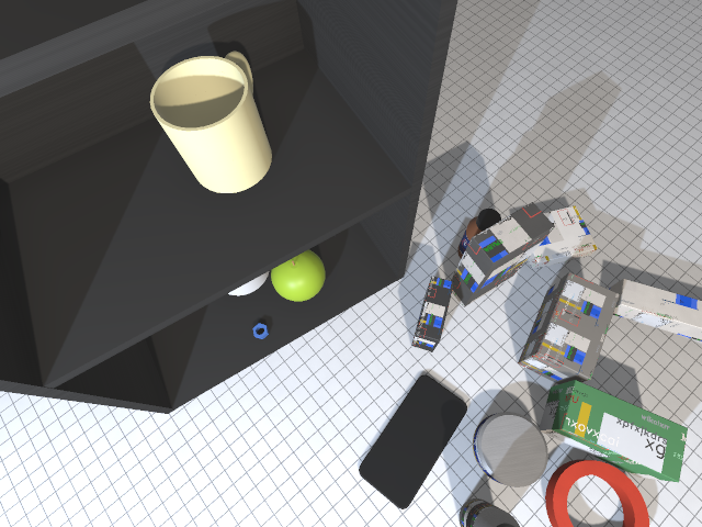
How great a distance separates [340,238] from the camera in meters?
0.659

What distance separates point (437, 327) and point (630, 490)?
0.293m

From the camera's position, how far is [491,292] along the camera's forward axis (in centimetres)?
62.6

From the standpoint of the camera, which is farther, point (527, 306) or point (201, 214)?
point (527, 306)

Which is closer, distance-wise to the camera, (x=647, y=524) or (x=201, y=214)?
(x=201, y=214)

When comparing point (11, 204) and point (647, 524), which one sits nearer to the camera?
point (11, 204)

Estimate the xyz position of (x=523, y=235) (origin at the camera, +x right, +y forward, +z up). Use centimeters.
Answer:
(19.7, 47.7, 3.2)

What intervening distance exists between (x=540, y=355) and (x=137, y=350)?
1.712 ft

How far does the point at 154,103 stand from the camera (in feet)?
1.125

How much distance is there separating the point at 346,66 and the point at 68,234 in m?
0.311

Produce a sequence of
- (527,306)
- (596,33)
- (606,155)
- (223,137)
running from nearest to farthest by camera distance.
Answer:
(223,137), (527,306), (606,155), (596,33)

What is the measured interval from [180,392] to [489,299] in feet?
1.513

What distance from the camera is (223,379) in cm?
58.4

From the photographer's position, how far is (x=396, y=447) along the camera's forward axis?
542mm

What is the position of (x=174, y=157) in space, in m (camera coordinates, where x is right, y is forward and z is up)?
(-0.182, 0.433, 0.109)

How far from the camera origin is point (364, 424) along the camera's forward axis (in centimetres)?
56.2

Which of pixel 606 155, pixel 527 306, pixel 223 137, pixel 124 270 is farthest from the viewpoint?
pixel 606 155

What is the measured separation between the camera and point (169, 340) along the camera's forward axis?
0.607 metres

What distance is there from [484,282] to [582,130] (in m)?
0.403

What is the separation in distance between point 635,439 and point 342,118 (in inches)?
19.01

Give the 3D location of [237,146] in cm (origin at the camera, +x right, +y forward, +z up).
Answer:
(-9.8, 36.2, 10.1)

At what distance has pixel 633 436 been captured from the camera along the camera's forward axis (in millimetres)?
473

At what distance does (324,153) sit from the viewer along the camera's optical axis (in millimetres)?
426
